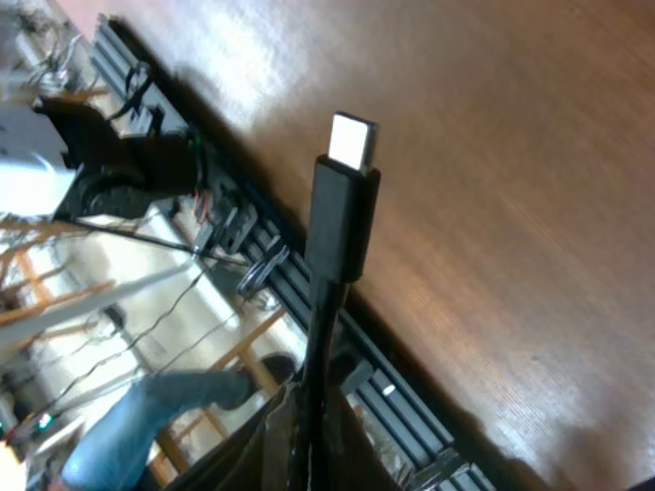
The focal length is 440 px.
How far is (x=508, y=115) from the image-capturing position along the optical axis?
28.9 cm

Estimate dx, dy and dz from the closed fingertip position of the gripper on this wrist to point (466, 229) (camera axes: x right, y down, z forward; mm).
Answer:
(103, -46, 229)

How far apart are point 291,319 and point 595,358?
0.249 metres

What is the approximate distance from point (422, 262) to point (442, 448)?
155 mm

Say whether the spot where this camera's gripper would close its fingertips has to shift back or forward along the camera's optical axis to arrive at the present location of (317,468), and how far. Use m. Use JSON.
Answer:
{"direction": "back", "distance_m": 0.019}

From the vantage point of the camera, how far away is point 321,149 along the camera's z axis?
1.240 ft

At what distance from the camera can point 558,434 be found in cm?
32.1

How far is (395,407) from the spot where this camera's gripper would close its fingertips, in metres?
0.315

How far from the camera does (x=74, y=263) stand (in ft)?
8.685

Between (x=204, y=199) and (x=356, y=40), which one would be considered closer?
(x=356, y=40)

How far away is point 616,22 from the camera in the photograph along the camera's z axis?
0.246 metres

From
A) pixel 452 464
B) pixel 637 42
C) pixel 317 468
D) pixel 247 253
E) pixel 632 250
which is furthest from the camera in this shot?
pixel 247 253

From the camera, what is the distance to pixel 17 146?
27.7cm

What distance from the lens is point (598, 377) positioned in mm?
297

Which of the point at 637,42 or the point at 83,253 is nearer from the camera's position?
the point at 637,42

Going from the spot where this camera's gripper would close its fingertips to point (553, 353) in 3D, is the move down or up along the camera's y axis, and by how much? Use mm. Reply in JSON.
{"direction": "down", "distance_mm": 41}

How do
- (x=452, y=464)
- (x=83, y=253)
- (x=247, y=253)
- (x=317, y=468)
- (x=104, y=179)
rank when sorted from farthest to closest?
(x=83, y=253)
(x=247, y=253)
(x=452, y=464)
(x=104, y=179)
(x=317, y=468)

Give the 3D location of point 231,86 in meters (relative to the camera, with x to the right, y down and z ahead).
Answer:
(-0.092, -0.152, 0.419)

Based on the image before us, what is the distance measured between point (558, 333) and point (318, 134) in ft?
0.777

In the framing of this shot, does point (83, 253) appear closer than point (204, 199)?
No

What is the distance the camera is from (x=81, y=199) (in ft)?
1.062

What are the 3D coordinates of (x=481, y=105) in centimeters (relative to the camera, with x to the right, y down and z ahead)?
(10.2, -9.3, 29.7)

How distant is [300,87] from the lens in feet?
1.227

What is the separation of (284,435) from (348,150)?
0.162 feet

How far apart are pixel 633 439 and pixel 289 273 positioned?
0.925ft

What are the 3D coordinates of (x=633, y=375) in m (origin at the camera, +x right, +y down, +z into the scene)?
(0.195, 0.083, 0.284)
